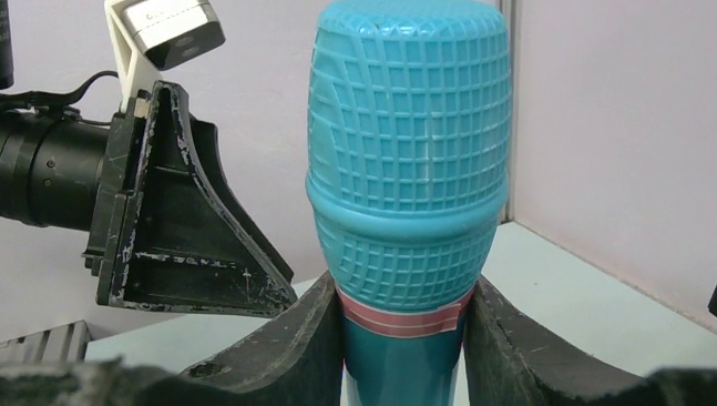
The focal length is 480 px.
Depth reading at the surface at [31, 28]?
1. 107 cm
2. 194 cm
3. 59 cm
4. 353 cm
Answer:
3.
Depth reading at the surface at [684, 159]?
1. 56 cm
2. 28 cm
Answer:
1.
Depth reading at the surface at [18, 244]?
1. 108 cm
2. 41 cm
3. 66 cm
Answer:
3.
